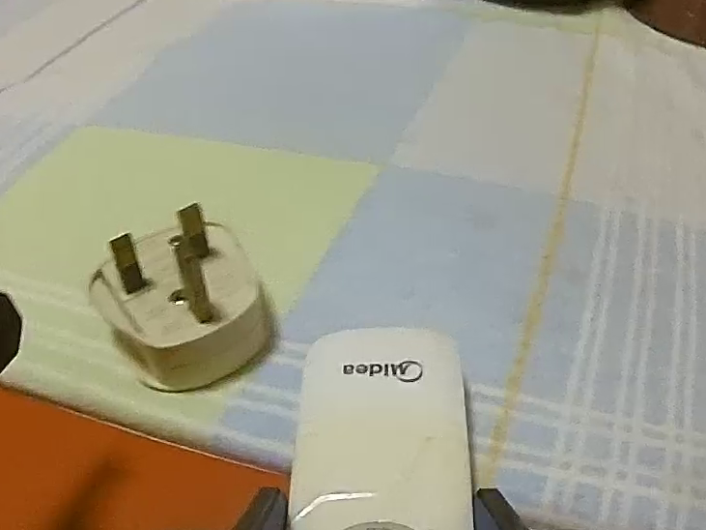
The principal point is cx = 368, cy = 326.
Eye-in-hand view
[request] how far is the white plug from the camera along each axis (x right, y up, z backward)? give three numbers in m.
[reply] (-0.057, 0.011, -0.201)
